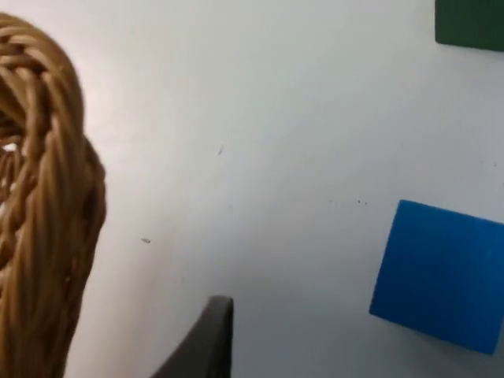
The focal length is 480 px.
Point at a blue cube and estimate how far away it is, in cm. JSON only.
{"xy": [439, 287], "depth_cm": 19.4}
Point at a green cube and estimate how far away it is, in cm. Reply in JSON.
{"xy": [466, 23], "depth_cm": 24.1}
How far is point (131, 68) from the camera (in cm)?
34.0
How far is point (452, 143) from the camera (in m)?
0.25
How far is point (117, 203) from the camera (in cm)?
31.9
